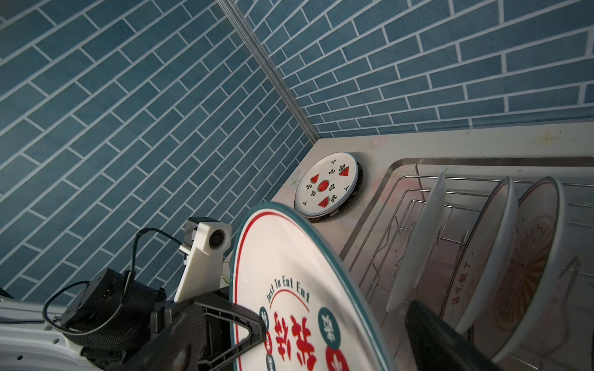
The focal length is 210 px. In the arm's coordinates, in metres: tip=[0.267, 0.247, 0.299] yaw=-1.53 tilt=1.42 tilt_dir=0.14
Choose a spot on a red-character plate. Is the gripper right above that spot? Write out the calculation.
Red-character plate: at (291, 282)
Spot straight below the gripper: (327, 334)
Gap right in the image ≈ -0.023 m
Gap up in the image ≈ 0.034 m
Image right, in the arm's axes = (cos(yaw), sin(yaw)) = (cos(-1.53), sin(-1.53)) = (0.041, -0.999)
Image up, in the arm's axes = (-sin(yaw), cos(yaw)) = (0.999, 0.041)
Move = gap right × image right + gap up × image up = -0.023 × (0.041, -0.999) + 0.034 × (0.999, 0.041) = (0.033, 0.024) m
Goal = tip + move = (0.267, 0.247) + (0.033, 0.024) = (0.300, 0.271) m
Length of the move = √(0.033² + 0.024²) = 0.041 m
Lined up (within 0.02 m)? 0.041 ≥ 0.02, so no
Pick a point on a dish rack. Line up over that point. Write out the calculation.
Dish rack: at (368, 249)
Spot straight below the gripper: (327, 334)
Gap right in the image ≈ -0.023 m, ignoring height (the point only appears right of the landing spot because of the viewpoint)
Gap up in the image ≈ 0.235 m
Image right, in the arm's axes = (cos(yaw), sin(yaw)) = (cos(-1.53), sin(-1.53)) = (0.041, -0.999)
Image up, in the arm's axes = (-sin(yaw), cos(yaw)) = (0.999, 0.041)
Move = gap right × image right + gap up × image up = -0.023 × (0.041, -0.999) + 0.235 × (0.999, 0.041) = (0.234, 0.033) m
Goal = tip + move = (0.267, 0.247) + (0.234, 0.033) = (0.501, 0.280) m
Length of the move = √(0.234² + 0.033²) = 0.236 m
Lined up before the move (within 0.02 m)? 0.236 ≥ 0.02, so no
